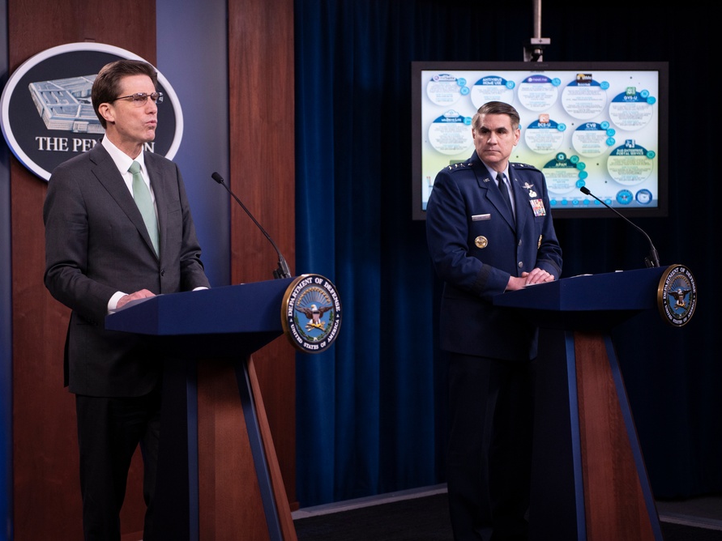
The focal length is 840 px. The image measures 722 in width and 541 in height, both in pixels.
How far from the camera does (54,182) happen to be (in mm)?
2160

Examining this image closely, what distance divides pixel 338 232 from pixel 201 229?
749 millimetres

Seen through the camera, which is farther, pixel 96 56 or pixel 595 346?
pixel 96 56

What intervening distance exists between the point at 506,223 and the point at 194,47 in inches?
61.3

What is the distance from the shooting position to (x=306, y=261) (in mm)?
3910

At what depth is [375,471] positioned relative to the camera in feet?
13.5

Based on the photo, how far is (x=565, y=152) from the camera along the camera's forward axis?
3.95 m

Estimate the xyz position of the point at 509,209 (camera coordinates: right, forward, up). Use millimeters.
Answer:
(540, 3041, 223)

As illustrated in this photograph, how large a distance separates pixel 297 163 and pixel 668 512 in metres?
2.40

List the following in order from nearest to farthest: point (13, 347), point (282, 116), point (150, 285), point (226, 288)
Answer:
point (226, 288) < point (150, 285) < point (13, 347) < point (282, 116)

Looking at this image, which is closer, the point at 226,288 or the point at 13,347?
the point at 226,288

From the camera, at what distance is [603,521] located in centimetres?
243

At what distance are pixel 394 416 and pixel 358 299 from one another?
62 cm

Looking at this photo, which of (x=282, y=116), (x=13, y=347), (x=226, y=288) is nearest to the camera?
(x=226, y=288)

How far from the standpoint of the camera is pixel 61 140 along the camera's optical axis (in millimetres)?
3170

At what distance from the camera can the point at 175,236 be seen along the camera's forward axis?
89.6 inches

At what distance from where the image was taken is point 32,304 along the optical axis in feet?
10.4

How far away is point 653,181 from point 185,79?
2.21m

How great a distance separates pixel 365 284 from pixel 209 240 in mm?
859

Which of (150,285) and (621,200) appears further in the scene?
(621,200)

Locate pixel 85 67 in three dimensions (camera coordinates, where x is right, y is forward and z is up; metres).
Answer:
(-1.05, 3.21, 0.77)

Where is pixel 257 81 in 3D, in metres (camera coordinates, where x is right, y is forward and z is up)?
(-0.46, 3.68, 0.83)

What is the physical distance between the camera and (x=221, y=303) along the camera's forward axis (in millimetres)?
1808
